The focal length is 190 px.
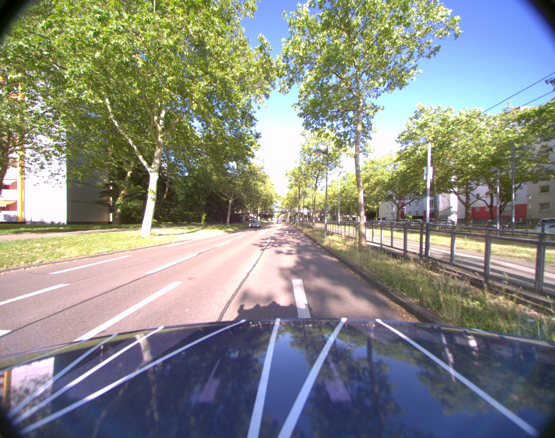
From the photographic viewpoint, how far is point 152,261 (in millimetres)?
8212

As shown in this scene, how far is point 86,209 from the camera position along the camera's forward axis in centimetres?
2896

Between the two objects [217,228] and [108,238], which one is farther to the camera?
[217,228]

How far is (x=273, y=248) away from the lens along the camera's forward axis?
1103cm

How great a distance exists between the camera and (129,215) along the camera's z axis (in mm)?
26013

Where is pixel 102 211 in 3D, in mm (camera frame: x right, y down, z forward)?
(-28813, -1596, 31927)

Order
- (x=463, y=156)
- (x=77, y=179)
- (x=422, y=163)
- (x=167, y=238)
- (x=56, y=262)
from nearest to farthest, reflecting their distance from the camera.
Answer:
(x=56, y=262), (x=167, y=238), (x=463, y=156), (x=422, y=163), (x=77, y=179)

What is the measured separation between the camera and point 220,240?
16.3 m

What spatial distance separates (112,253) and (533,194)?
55320 mm

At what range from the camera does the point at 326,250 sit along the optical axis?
9.06 m

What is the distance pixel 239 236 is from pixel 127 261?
37.4ft

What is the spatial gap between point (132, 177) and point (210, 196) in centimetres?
1839

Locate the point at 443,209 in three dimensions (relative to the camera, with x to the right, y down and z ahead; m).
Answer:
(36.93, -2.62, 43.76)

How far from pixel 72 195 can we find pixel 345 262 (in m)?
37.2

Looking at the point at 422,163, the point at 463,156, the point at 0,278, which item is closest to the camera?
the point at 0,278

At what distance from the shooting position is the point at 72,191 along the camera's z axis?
88.4ft

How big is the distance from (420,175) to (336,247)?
2273cm

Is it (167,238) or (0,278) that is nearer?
(0,278)

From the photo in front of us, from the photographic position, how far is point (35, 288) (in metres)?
5.11

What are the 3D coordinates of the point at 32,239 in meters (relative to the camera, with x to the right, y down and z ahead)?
(-13.54, 1.03, 10.72)

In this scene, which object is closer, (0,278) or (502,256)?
(0,278)

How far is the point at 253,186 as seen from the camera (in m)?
36.4

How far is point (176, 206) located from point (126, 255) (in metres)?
28.4
